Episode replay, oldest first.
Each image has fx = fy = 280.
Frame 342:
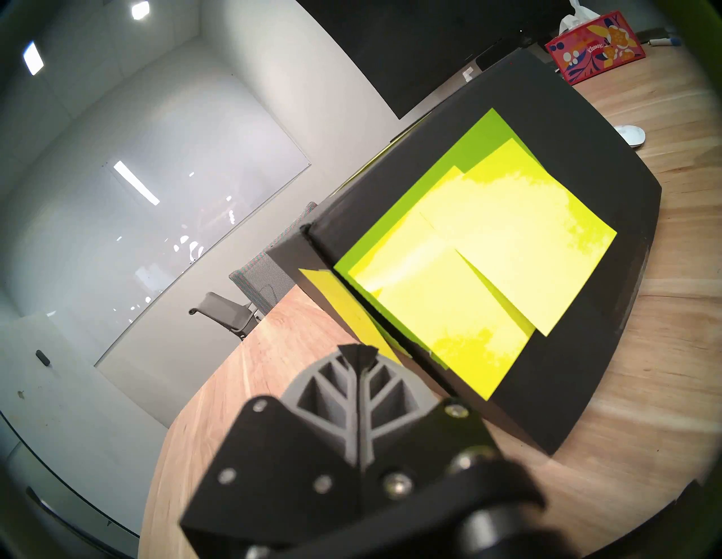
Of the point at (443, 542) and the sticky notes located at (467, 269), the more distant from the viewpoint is the sticky notes located at (467, 269).
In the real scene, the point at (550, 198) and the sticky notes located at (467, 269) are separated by 6 cm, point to point.
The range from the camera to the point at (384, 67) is 125 cm.
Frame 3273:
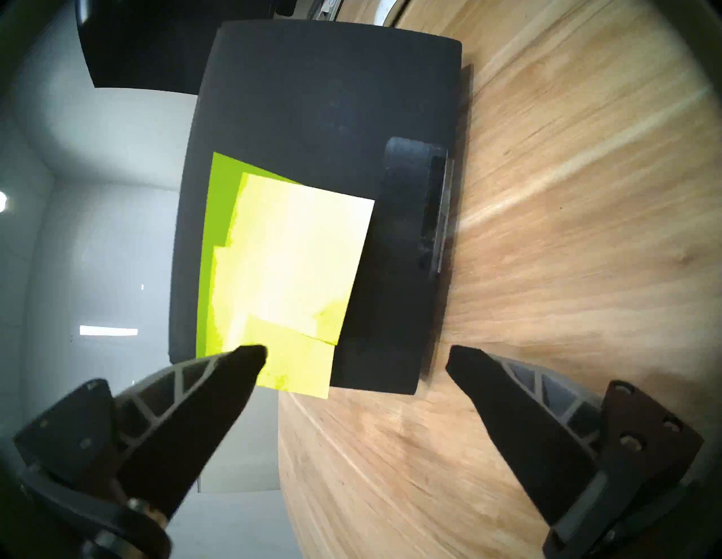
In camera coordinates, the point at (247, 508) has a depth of 187 cm.
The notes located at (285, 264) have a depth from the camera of 15 cm.
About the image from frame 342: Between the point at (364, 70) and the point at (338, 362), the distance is 168 cm.
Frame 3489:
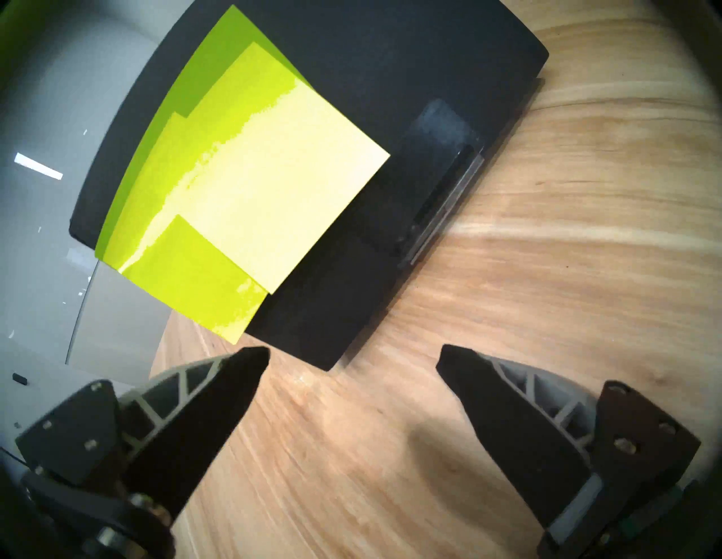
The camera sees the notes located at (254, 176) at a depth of 11 cm.
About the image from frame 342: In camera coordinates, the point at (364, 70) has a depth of 134 cm.
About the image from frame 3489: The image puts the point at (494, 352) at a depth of 11 cm.
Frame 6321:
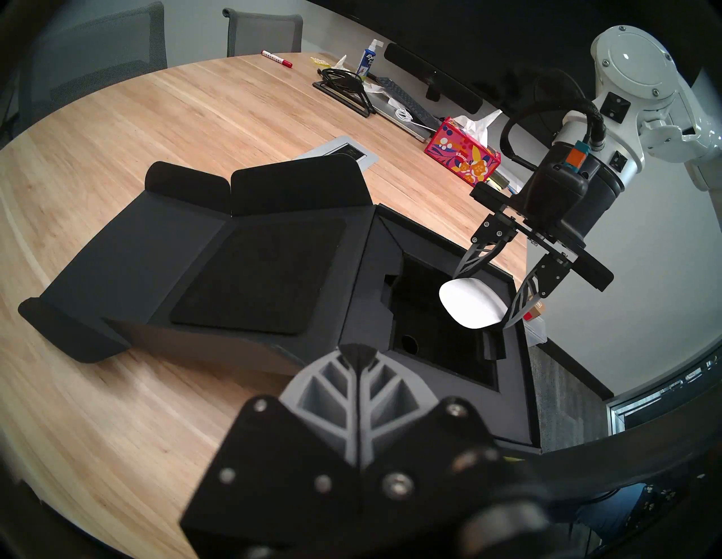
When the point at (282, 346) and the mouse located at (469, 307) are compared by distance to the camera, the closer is the point at (282, 346).
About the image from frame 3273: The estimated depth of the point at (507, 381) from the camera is 7 cm.
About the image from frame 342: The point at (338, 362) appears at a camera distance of 11 cm.
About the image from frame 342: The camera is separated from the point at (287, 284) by 103 cm.
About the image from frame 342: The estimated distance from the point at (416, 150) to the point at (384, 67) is 150 cm.
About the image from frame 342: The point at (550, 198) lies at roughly 13 cm from the camera.
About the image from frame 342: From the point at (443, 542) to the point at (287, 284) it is 103 cm.
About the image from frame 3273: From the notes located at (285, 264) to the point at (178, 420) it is 10 cm.
